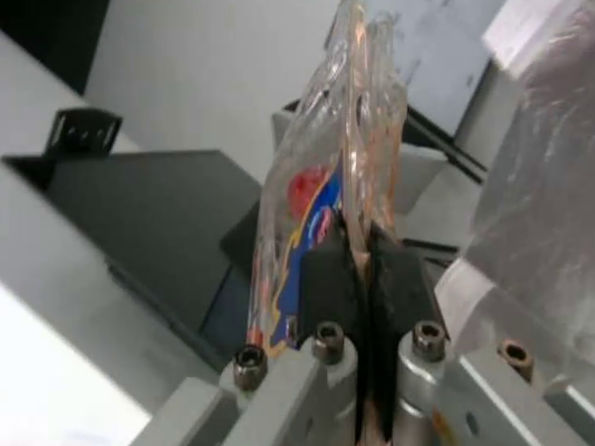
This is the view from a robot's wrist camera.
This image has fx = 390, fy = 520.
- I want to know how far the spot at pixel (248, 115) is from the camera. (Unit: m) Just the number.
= 3.086
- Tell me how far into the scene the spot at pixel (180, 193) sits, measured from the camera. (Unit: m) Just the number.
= 1.158
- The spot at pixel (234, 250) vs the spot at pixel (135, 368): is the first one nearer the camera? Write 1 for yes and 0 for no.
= 0
